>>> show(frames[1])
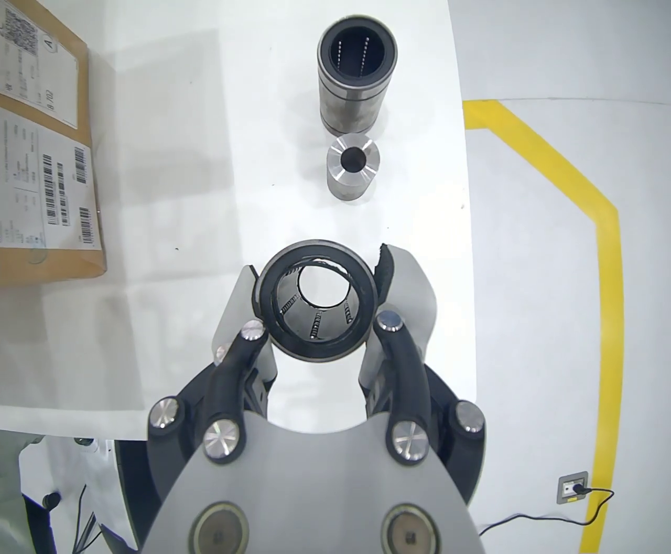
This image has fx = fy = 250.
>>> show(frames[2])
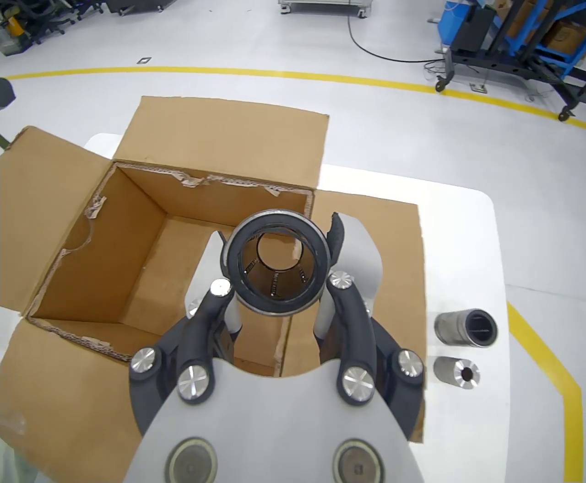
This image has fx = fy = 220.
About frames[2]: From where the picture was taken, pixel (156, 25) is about 93.4 inches away.
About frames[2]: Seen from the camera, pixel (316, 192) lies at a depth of 10.6 inches.
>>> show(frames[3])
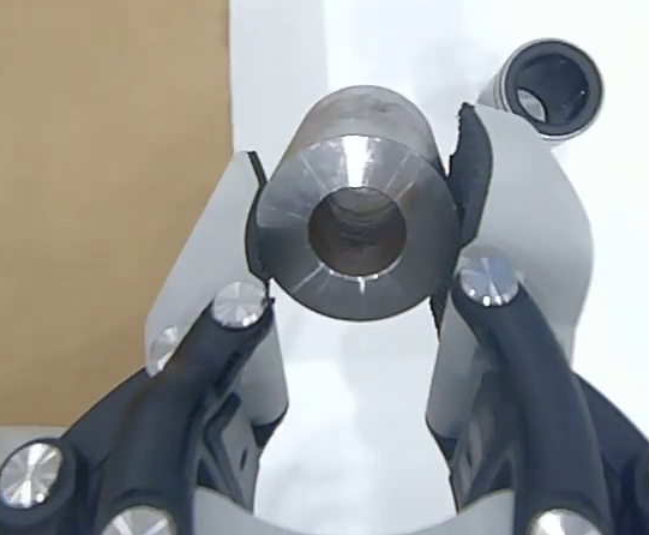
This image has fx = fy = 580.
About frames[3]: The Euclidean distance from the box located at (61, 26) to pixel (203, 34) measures 1.9 inches.
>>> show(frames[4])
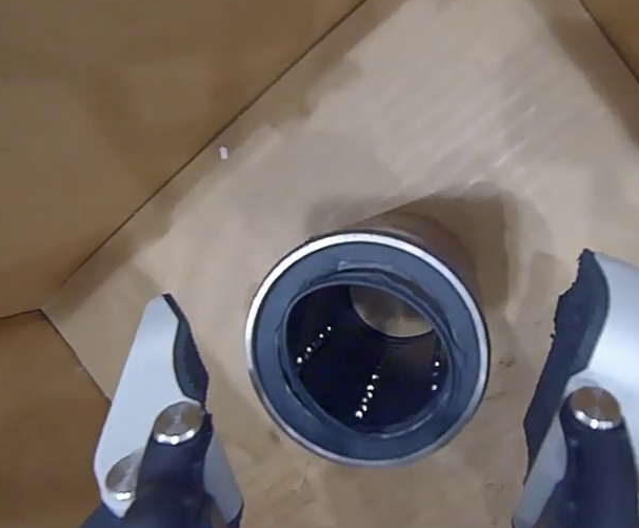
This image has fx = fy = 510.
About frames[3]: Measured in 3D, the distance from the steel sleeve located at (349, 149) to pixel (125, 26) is 4.5 inches.
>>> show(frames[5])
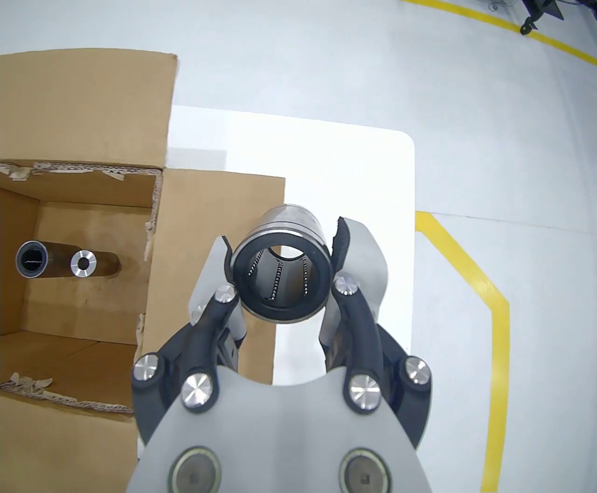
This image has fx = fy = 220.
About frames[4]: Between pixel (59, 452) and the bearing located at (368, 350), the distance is 4.4 inches.
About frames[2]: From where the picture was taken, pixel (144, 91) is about 68.3 inches away.
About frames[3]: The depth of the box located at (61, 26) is 7.0 inches.
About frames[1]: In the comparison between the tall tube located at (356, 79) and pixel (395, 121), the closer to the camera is the tall tube located at (356, 79).
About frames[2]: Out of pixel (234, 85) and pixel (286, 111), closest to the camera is pixel (286, 111).
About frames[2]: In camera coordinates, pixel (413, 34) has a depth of 75.3 inches.
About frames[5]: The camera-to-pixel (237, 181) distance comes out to 8.4 inches.
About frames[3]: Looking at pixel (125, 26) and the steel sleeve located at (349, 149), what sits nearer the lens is the steel sleeve located at (349, 149).
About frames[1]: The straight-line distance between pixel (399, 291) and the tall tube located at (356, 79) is 5.5 inches.
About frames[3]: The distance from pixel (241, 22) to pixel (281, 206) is 11.0 inches.
